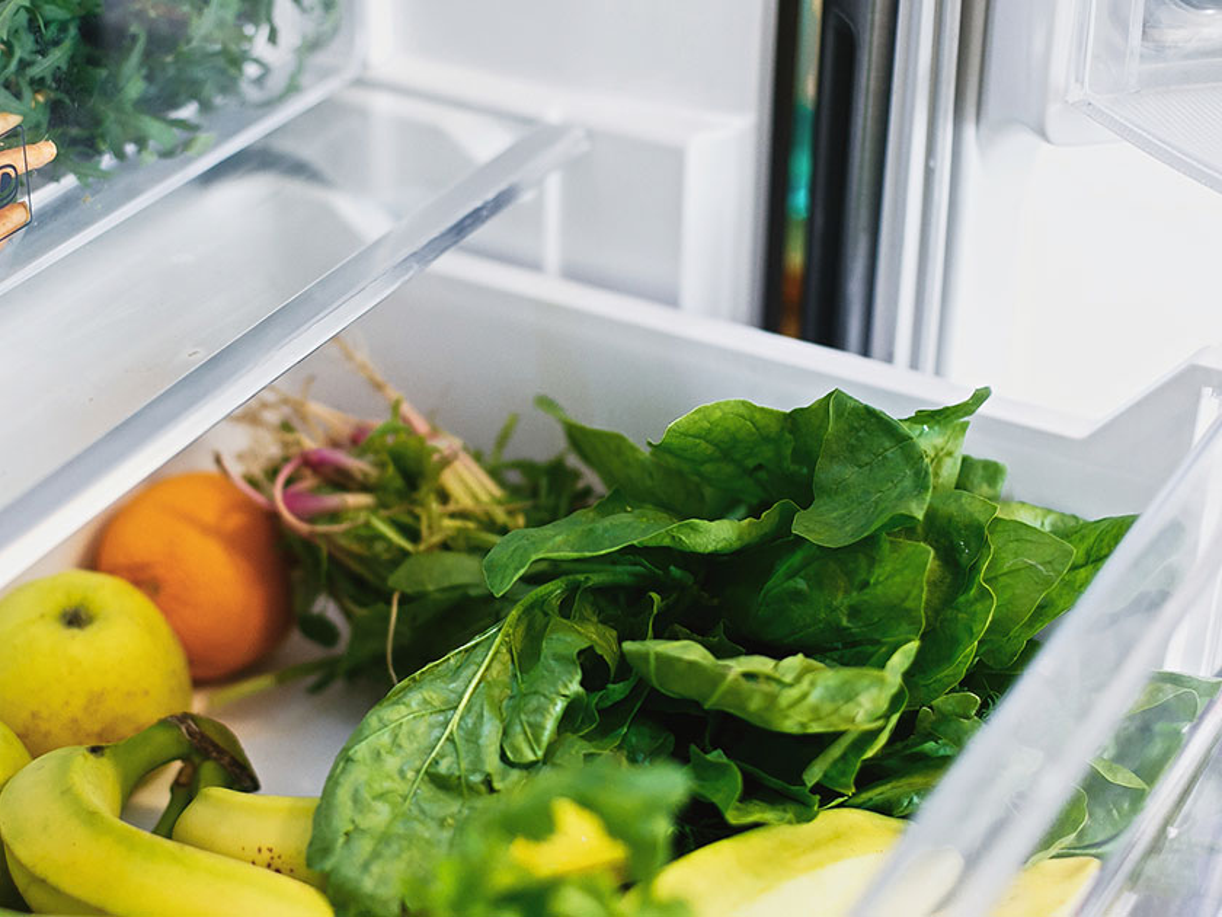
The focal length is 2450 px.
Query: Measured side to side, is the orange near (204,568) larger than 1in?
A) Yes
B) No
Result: A) Yes
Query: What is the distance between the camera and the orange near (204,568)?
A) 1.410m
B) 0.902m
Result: B) 0.902m
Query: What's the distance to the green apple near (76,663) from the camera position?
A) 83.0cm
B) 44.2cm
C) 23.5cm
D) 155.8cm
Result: A) 83.0cm
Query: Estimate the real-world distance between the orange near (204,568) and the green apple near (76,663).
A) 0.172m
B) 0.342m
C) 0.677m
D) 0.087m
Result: D) 0.087m
